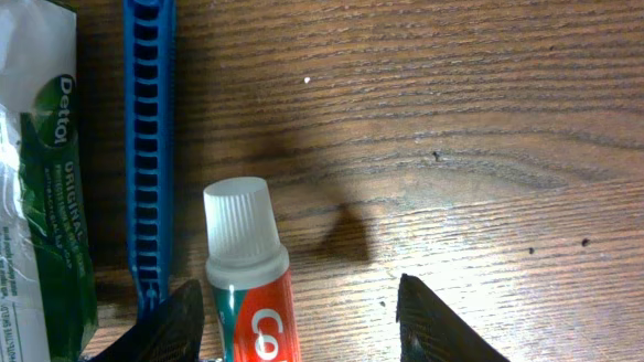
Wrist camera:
- To reach the green-and-white packet, which way would the blue comb need to slide across the image, right or left?
= left
- Using the blue comb as the origin, is the green-and-white packet up or down along the image's vertical axis?
= down
